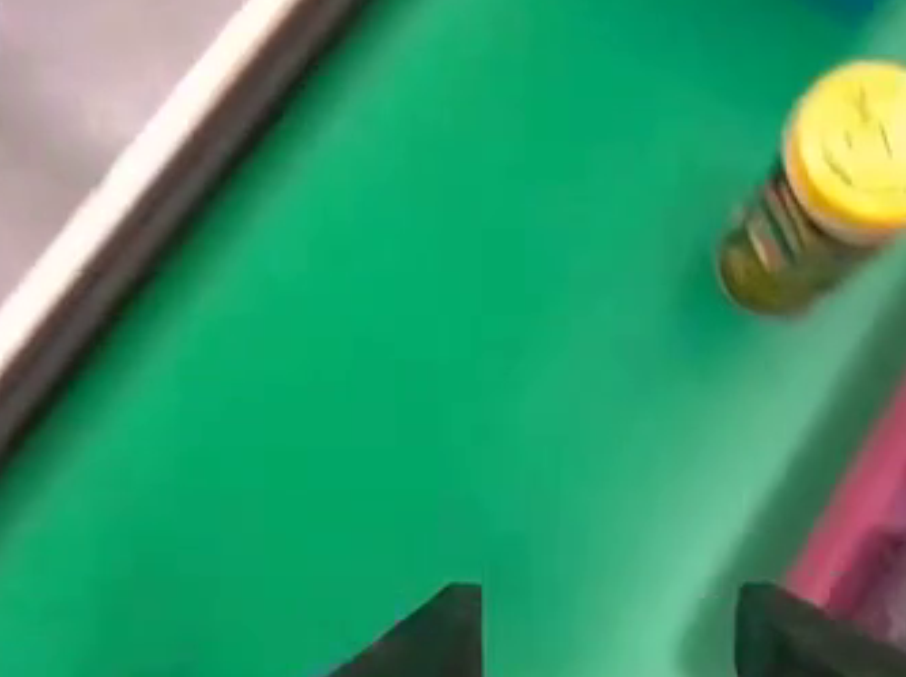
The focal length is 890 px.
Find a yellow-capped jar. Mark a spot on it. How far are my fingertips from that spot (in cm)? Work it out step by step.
Where the fingertips would meet: at (614, 619), depth ≈ 11.0 cm
Yellow-capped jar: at (861, 180), depth ≈ 25.5 cm
Forward = object depth - fingertip depth = 25.5 - 11.0 = 14.5 cm
Right of the fingertips ≈ 8.5 cm
Down from the fingertips ≈ -10.2 cm
Distance = √(forward² + right² + down²) = √(14.5² + 8.5² + (-10.2)²) = 19.7 cm
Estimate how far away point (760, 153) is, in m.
0.37
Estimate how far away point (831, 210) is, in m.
0.26
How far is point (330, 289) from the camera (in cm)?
35.7
